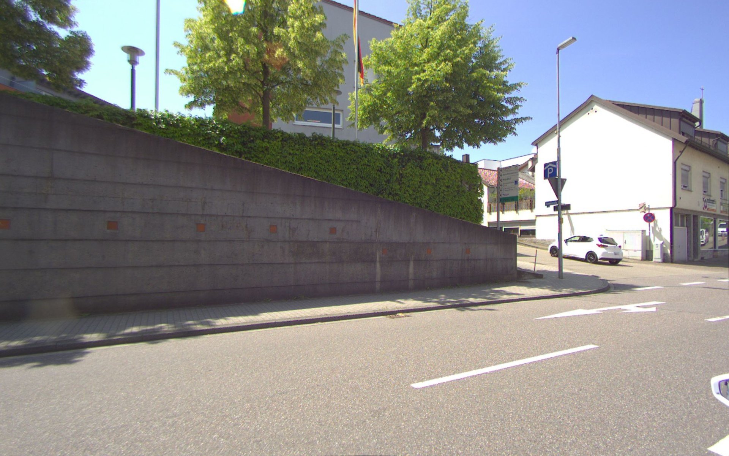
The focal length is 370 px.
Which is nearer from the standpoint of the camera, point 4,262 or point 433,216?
point 4,262

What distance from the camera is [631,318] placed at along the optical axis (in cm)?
681

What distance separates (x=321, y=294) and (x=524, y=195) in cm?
3300

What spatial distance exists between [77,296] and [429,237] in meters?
8.12

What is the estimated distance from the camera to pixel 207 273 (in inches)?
305

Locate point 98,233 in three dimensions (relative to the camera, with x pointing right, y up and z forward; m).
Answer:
(-4.96, -0.05, 6.89)

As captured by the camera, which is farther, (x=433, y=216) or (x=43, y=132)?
(x=433, y=216)

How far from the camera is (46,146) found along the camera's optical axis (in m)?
6.47

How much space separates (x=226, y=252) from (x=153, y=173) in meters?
2.03

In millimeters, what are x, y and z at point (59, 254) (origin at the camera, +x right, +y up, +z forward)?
(-5396, -404, 6554)

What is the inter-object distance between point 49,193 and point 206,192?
253 cm

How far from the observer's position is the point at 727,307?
25.9 feet

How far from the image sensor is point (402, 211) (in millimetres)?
10217

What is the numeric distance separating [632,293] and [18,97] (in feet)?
46.9

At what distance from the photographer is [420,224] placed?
10.6m

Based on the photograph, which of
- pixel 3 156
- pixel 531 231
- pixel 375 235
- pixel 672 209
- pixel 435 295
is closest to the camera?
pixel 3 156

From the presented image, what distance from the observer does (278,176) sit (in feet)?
27.8

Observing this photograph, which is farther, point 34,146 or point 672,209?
point 672,209

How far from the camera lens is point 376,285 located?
9.79 m

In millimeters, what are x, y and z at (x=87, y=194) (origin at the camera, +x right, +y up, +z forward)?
(-5053, 633, 6764)

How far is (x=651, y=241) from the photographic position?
22.3m

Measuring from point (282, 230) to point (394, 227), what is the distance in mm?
3085

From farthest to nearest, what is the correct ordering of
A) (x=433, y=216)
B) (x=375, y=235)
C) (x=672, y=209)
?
(x=672, y=209) > (x=433, y=216) > (x=375, y=235)
